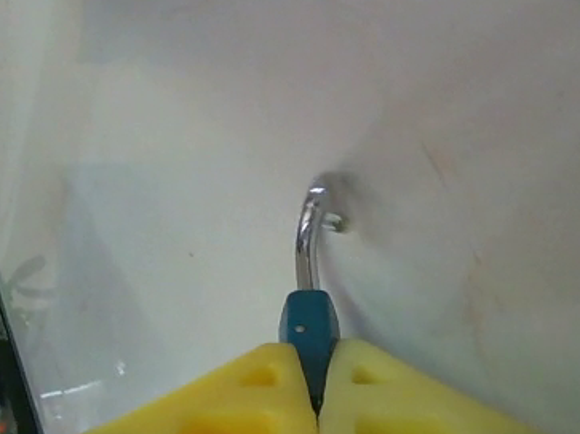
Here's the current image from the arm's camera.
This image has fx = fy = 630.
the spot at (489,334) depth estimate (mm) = 96
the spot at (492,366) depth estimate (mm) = 96
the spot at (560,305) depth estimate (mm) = 86
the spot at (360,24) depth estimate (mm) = 115
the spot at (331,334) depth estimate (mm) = 103
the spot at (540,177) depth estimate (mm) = 86
